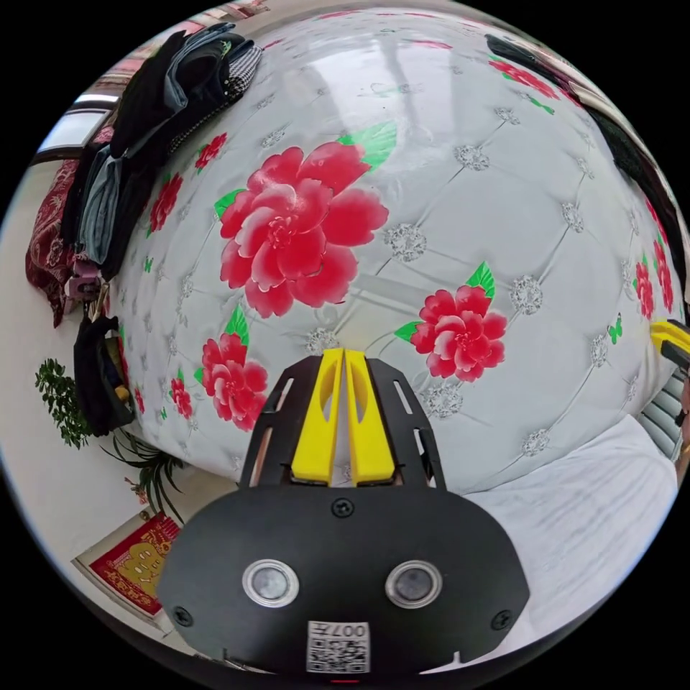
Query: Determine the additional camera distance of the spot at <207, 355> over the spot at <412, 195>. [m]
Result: About 0.111 m
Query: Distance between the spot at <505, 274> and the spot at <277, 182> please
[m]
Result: About 0.264 m
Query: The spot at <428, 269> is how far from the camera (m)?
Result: About 0.159 m
